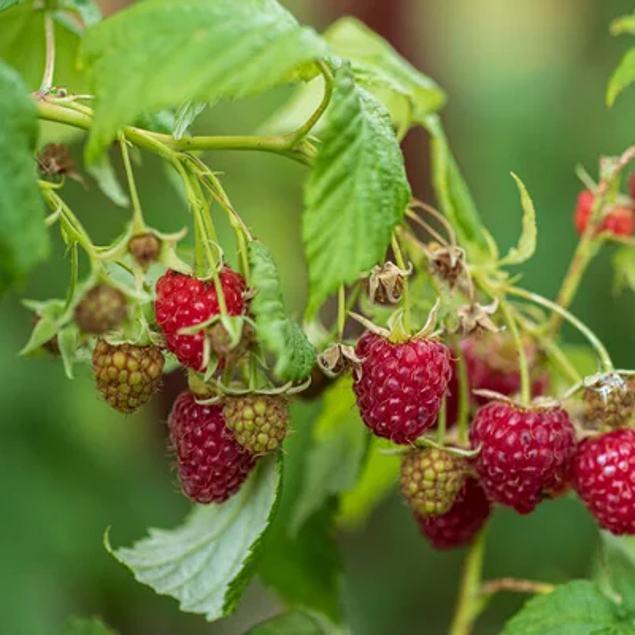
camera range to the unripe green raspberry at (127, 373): 30 centimetres
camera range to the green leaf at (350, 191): 29 centimetres
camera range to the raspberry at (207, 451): 31 centimetres
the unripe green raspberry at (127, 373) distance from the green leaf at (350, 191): 5 centimetres
